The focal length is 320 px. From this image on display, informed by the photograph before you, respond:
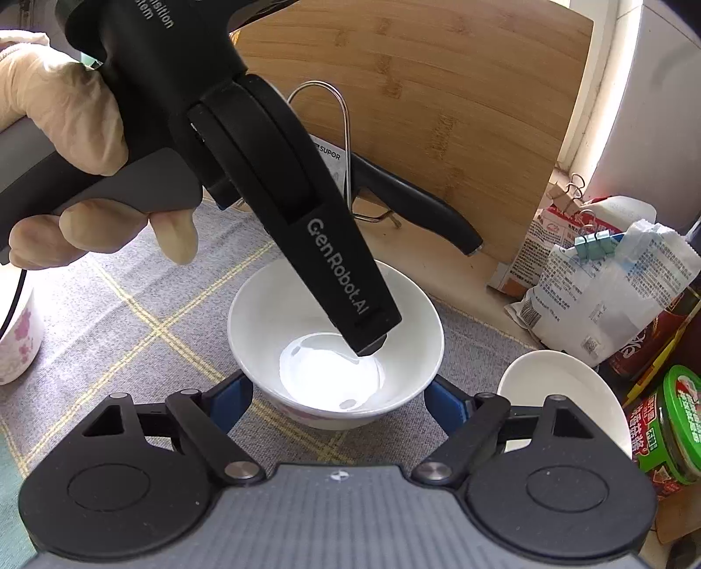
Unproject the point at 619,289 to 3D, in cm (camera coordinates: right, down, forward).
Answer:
(21.9, -0.9, 18.5)

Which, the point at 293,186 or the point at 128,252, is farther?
the point at 128,252

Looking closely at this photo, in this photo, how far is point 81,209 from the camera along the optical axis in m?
0.081

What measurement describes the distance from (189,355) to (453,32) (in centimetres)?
33.1

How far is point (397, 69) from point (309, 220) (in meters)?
0.243

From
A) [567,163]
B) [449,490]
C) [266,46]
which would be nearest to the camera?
[449,490]

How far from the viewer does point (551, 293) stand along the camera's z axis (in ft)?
0.756

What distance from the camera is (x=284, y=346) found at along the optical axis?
0.526 ft

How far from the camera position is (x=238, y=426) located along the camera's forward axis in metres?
0.177

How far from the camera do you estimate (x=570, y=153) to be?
31.1cm

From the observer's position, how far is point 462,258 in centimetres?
32.4

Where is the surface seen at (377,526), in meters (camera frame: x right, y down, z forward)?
(0.006, 0.035, 0.041)

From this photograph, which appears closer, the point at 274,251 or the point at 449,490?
the point at 449,490

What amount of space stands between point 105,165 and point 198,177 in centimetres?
3.3

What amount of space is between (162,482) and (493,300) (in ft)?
0.987

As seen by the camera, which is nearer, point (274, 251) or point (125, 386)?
point (125, 386)

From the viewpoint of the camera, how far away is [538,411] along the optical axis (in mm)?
88

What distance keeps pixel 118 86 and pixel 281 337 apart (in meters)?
0.132

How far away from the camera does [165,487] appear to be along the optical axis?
4.6 centimetres

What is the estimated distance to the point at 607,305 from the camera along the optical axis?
0.195 metres

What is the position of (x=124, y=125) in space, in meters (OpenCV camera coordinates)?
(-0.064, -0.052, 0.071)

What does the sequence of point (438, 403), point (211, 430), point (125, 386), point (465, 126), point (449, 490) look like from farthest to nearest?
point (465, 126) > point (125, 386) > point (438, 403) > point (211, 430) > point (449, 490)
